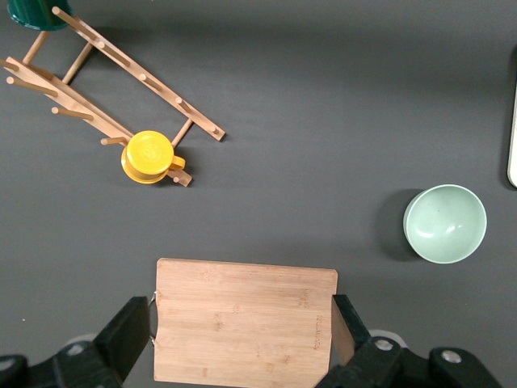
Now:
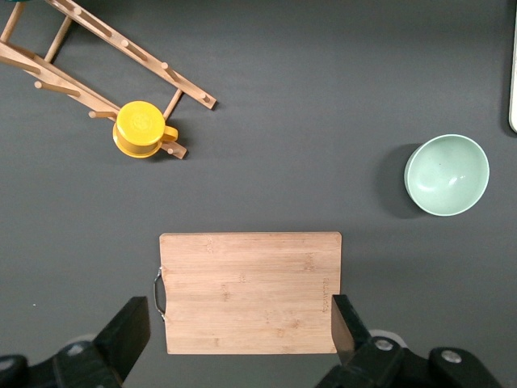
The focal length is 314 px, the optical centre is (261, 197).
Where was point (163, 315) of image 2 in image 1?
[153, 340]
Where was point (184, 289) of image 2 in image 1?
[177, 316]
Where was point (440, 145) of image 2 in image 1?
[440, 193]
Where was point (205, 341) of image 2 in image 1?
[193, 370]
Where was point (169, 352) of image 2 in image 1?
[155, 378]
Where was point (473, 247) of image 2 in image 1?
[468, 295]
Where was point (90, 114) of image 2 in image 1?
[102, 141]
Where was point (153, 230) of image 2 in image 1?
[152, 254]
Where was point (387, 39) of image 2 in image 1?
[394, 87]
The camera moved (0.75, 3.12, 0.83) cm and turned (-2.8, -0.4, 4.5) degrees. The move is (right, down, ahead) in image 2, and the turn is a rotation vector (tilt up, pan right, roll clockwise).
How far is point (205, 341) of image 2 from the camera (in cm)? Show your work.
Same point in image 1: (193, 370)
Lens distortion: small
With the camera's turn undone = (193, 370) rotated by (2.8, 0.4, -4.5) degrees = (210, 355)
Disparity in y = 355 - 341 = 14 px
Pixels from centre = 355 - 197 = 158 px
Depth = (focal length * move down - pixels from centre * move ahead) / disparity = (314 * 3.12 - 158 * 0.83) / 14 = (979.68 - 131.14) / 14 = 848.54 / 14 = 60.6 cm
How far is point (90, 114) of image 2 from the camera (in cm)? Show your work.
Same point in image 1: (102, 141)
Lens distortion: small
With the camera's turn undone = (102, 141) rotated by (2.8, 0.4, -4.5) degrees = (99, 138)
Disparity in y = 138 - 114 = 24 px
Pixels from centre = 138 - 197 = -59 px
Depth = (focal length * move down - pixels from centre * move ahead) / disparity = (314 * 3.12 - (-59) * 0.83) / 24 = (979.68 - (-48.97)) / 24 = 1028.65 / 24 = 42.9 cm
